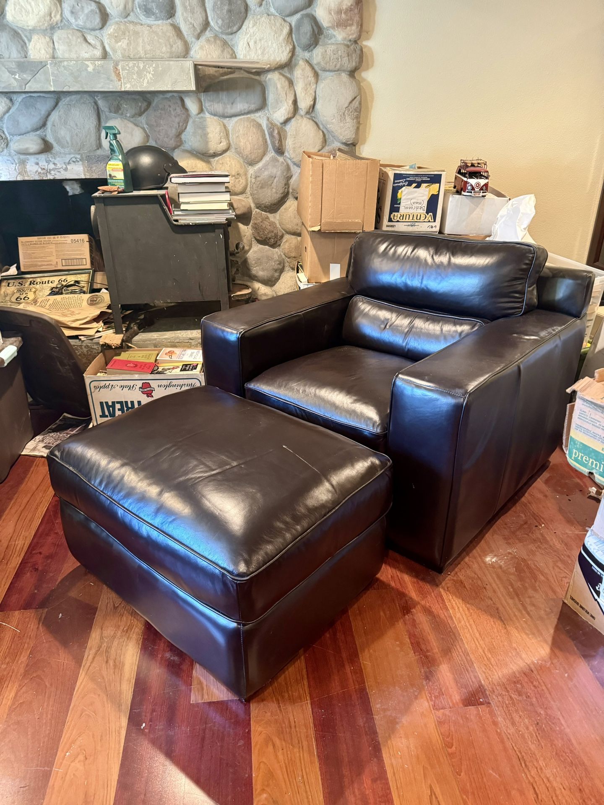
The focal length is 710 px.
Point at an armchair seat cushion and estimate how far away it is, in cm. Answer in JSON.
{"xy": [334, 391], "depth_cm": 222.3}
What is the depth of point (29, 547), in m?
2.266
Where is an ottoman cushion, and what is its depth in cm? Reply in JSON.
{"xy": [215, 502], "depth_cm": 174.4}
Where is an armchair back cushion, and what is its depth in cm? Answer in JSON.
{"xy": [448, 273], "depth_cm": 241.8}
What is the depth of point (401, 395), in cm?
197.0
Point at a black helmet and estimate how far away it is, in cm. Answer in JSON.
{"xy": [151, 167], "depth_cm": 294.7}
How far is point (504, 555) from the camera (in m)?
2.218
